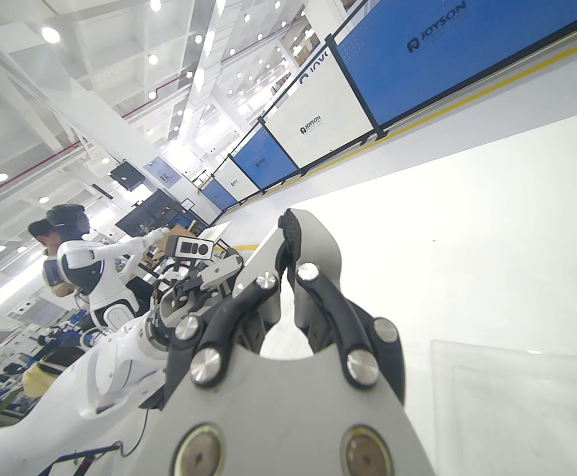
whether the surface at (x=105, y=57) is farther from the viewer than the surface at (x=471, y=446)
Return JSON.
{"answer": true}
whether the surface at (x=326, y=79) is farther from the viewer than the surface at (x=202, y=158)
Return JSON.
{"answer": false}
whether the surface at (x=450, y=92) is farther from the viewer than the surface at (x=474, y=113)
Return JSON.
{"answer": true}
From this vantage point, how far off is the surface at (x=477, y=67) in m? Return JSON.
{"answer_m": 1.57}
